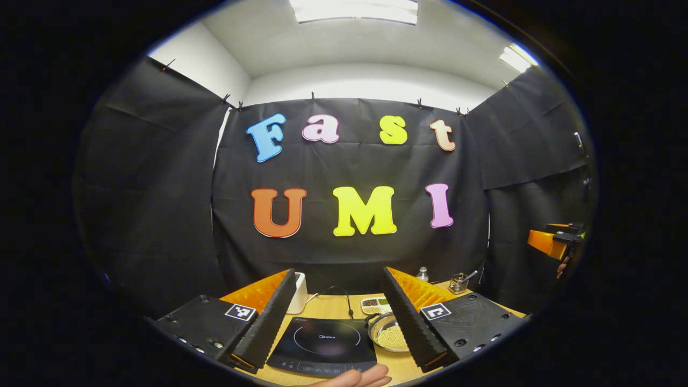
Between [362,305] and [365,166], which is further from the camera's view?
[365,166]

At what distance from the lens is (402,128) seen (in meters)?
0.984

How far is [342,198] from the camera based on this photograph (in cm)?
92.3

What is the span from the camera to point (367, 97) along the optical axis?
108.3 cm

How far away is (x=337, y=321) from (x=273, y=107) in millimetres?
1440

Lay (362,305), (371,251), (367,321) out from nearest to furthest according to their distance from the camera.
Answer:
(367,321), (362,305), (371,251)

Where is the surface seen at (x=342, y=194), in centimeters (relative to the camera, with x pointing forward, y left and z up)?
(92.7, 0.0, 1.5)

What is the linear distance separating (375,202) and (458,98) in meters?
1.408

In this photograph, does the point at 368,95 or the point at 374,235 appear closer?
the point at 374,235

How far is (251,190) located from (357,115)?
0.839 meters

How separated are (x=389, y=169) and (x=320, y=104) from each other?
27.01 inches

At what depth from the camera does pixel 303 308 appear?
1.854ft

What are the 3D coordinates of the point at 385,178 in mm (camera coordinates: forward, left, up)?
(946, -243, 120)

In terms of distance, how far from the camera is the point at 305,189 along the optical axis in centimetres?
92.8

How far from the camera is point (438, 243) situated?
2.714ft

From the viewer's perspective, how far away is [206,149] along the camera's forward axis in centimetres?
78.3

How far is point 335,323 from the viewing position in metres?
0.460

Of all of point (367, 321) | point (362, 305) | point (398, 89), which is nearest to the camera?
point (367, 321)

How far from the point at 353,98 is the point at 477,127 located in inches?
35.41

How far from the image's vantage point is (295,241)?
85.3cm

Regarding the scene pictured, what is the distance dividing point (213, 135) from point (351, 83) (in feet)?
3.826

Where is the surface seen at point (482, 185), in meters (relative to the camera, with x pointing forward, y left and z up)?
(0.803, -0.875, 0.078)
